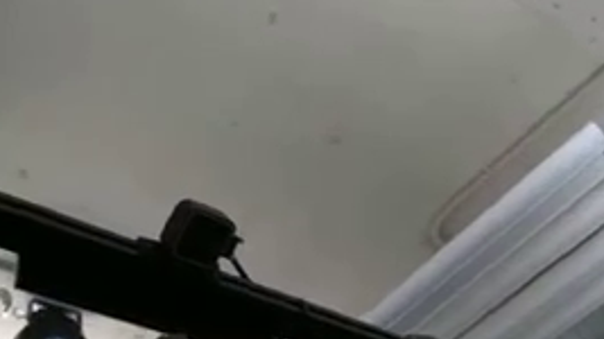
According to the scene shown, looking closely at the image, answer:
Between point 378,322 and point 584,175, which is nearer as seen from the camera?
point 584,175

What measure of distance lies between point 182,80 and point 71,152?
1.322 ft

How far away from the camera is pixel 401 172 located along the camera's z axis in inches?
96.49

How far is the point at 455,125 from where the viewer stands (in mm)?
2381

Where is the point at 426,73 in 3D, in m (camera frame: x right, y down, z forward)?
(0.358, -0.276, 2.241)

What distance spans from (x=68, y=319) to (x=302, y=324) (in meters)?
1.989

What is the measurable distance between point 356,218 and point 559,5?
0.888m

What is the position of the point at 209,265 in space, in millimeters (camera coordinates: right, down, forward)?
(-81, 84, 630)

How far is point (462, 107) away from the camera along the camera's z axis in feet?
7.689

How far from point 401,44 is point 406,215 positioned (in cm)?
66.0

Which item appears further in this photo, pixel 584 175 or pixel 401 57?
pixel 401 57

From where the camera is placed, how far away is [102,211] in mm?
2297

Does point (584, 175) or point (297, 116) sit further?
point (297, 116)

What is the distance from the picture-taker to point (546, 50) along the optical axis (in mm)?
2274

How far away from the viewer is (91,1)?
74.79 inches

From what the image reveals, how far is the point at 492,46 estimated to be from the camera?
2.225 m

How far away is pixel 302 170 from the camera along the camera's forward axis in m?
2.360

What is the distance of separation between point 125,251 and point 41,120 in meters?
1.605

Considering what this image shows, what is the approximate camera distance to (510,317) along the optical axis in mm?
2225

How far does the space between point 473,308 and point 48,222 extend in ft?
5.815

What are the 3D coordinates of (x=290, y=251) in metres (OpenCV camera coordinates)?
(-0.045, 0.290, 2.552)
